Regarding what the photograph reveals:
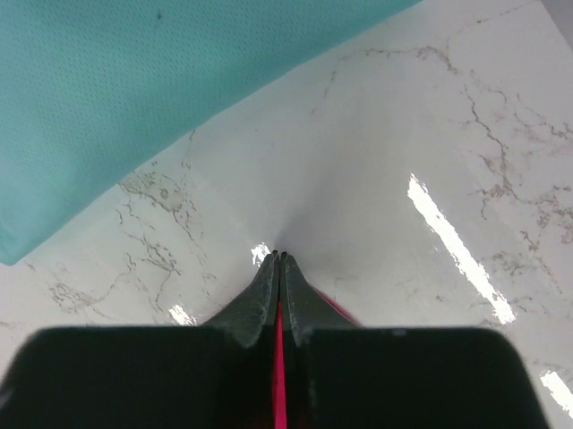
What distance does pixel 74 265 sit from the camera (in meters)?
0.181

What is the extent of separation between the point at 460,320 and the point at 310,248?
0.069 metres

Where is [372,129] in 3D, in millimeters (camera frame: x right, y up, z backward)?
(33, 33, -132)

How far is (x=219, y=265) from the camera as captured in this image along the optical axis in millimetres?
161

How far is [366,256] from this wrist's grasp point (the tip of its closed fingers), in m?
0.036

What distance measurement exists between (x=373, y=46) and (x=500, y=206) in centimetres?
7.5

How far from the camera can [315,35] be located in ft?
0.374

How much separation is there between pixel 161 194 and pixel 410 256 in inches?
4.37

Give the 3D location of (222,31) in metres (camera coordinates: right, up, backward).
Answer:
(-0.020, 0.059, -0.111)

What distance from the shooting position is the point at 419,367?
0.031 meters

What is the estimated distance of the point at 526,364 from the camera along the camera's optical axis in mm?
142

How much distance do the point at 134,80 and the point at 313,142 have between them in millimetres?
67

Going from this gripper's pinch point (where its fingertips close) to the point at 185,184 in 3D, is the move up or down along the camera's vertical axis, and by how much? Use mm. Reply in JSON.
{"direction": "up", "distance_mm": 34}

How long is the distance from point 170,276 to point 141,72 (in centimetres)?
9.4

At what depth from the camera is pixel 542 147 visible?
0.396ft

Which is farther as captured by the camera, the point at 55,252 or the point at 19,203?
the point at 55,252

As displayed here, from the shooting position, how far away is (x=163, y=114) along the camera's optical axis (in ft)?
0.416

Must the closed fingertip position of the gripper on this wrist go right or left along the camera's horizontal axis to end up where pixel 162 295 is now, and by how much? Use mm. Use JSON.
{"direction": "left", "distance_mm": 59}

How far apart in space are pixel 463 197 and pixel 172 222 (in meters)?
0.123

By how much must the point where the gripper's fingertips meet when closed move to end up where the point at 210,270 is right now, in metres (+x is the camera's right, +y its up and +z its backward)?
(-0.033, -0.005, -0.014)

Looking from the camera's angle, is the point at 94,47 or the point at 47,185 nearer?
the point at 94,47

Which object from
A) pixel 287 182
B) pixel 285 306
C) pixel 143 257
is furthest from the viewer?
pixel 143 257

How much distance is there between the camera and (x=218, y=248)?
159 millimetres

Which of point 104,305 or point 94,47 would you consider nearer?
point 94,47

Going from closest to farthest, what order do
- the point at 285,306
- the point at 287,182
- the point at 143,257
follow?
the point at 285,306
the point at 287,182
the point at 143,257

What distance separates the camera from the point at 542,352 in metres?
0.139

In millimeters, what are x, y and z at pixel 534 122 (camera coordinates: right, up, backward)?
(86, 32, -119)
